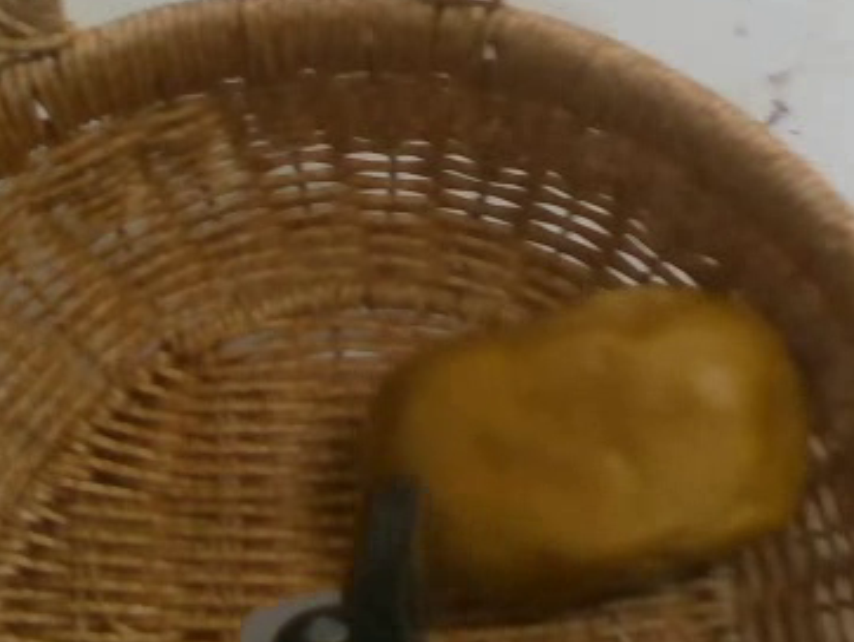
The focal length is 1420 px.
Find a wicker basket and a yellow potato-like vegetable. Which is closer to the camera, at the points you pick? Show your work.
Wicker basket: at (46, 378), depth ≈ 34.0 cm
Yellow potato-like vegetable: at (600, 444), depth ≈ 27.1 cm
Depths: 27.1 < 34.0
Answer: yellow potato-like vegetable
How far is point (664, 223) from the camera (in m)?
0.30
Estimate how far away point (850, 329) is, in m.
0.27
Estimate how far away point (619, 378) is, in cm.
27.4
